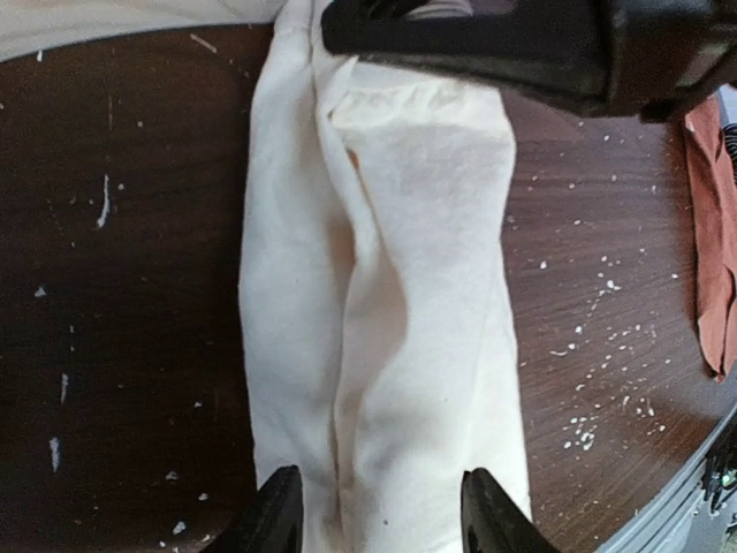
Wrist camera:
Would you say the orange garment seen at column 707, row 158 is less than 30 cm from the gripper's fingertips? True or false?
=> False.
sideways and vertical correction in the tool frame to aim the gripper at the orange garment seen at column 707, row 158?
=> Right 28.0 cm / up 8.8 cm.
